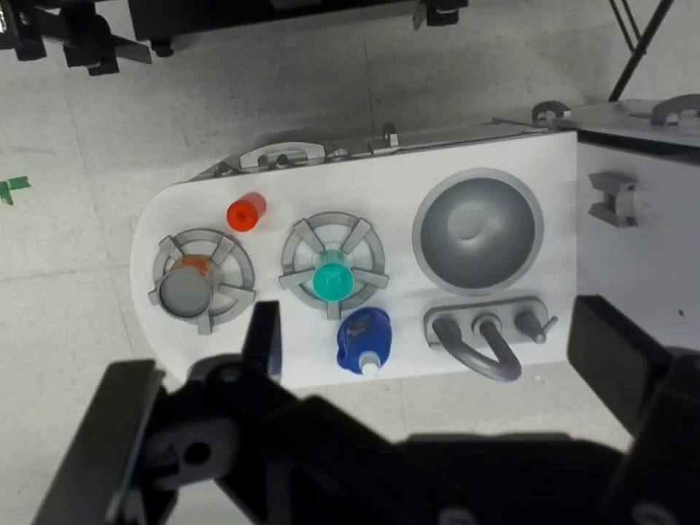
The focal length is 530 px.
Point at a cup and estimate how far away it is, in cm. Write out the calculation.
Location: (333, 281)
Edge pixels: (333, 249), (333, 302)
Size in the image = 302 - 249 = 53 px
Actual size ≈ 6.6 cm
Depth = focal length * actual size / size in the image = 530 * 6.6 / 53 = 66.0 cm
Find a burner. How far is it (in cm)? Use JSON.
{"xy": [359, 235], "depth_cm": 65.9}
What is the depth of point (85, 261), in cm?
119.3
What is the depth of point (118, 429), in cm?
9.6
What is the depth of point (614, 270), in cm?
58.7
